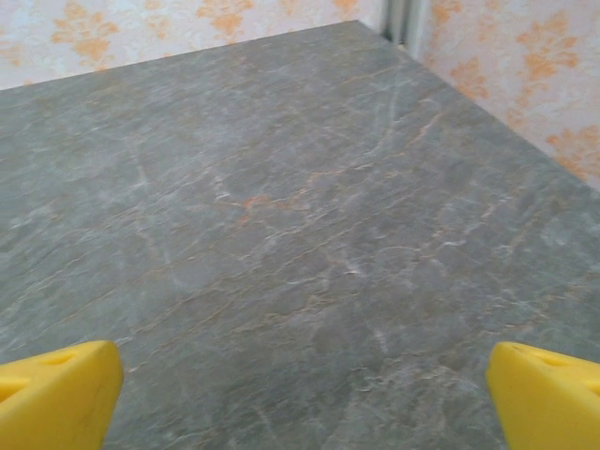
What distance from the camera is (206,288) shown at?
0.195 m

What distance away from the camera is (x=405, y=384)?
157mm

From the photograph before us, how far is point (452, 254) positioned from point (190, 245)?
15.0cm

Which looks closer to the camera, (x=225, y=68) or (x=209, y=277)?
(x=209, y=277)

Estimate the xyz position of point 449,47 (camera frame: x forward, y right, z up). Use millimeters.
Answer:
(404, 162, 194)

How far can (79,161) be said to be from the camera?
0.910ft

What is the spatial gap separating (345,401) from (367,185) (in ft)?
0.451

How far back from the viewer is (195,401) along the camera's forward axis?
15.7 cm

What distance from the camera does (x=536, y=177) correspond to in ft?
0.793

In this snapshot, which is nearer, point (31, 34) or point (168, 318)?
point (168, 318)

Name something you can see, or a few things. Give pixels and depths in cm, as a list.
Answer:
- orange-print wall (507, 67): 33.9 cm

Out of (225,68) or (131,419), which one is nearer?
(131,419)

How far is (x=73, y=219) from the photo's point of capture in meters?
0.235

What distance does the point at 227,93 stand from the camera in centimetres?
33.8

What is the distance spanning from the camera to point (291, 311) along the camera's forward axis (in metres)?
0.184

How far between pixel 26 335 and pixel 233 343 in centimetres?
10.5

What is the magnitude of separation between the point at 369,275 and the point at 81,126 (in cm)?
27.8

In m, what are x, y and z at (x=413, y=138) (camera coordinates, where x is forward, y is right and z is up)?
(0.278, 0.083, 0.063)
